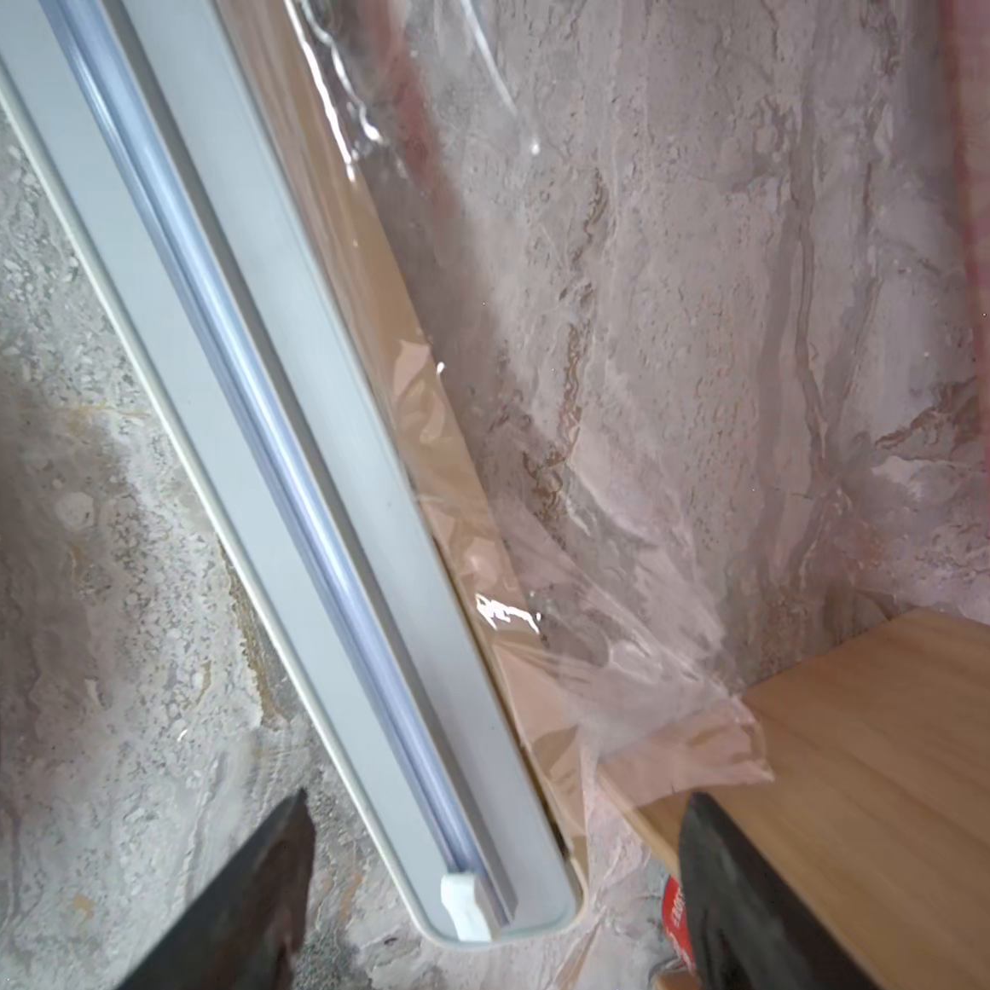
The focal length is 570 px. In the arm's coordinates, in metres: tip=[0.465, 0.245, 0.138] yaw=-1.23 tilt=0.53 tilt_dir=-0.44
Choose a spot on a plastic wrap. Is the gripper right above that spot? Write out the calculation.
Plastic wrap: pixel (599, 627)
Spot straight below the gripper: (418, 708)
Offset right in the picture ≈ 0.097 m
Offset up in the picture ≈ -0.012 m (measured in the arm's xy plane; from this camera angle, the point appears above the landing spot)
Picture right, in the arm's axes = (cos(yaw), sin(yaw)) = (cos(-1.23), sin(-1.23)) = (0.334, -0.942)
Picture up, in the arm's axes = (-sin(yaw), cos(yaw)) = (0.942, 0.334)
Move = offset right × picture right + offset up × picture up = 0.097 × (0.334, -0.942) + (-0.012) × (0.942, 0.334) = (0.021, -0.095) m
Target = tip + move = (0.465, 0.245) + (0.021, -0.095) = (0.486, 0.150) m
Length of the move = √(0.021² + (-0.095)²) = 0.097 m
Lined up (within 0.02 m)? 0.097 ≥ 0.02, so no
